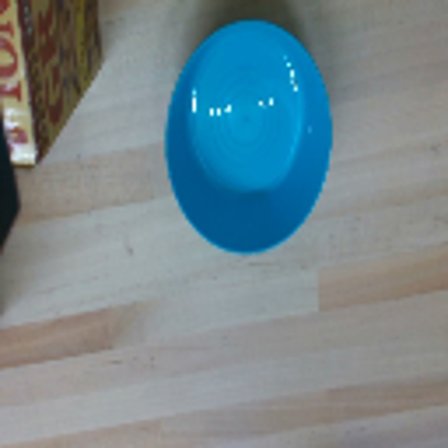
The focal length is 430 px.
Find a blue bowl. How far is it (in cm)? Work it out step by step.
Location: (250, 131)
Opposite edges: (166, 138), (330, 138)
Apparent span = 330 - 166 = 164 px
Physical span ≈ 11.8 cm
Depth = focal length × physical span / apparent span = 430 × 11.8 / 164 = 30.9 cm
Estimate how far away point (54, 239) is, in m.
0.36
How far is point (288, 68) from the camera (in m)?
0.31
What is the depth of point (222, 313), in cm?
38.7
